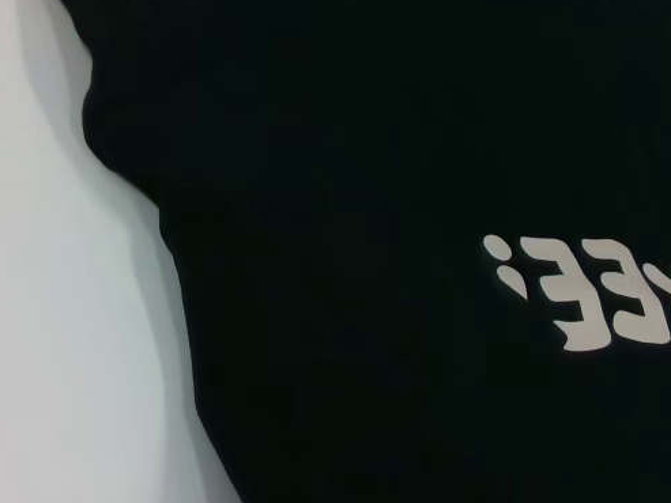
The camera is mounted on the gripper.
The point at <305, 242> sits 0.282 metres from the camera.
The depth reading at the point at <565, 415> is 0.309 metres.
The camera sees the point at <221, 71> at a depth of 0.311 metres.
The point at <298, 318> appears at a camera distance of 0.262 metres.
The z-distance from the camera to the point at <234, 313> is 0.254 metres.
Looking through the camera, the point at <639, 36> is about 0.527 metres away.
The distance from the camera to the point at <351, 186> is 0.314 metres.
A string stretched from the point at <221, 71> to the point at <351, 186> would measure 0.065 metres.
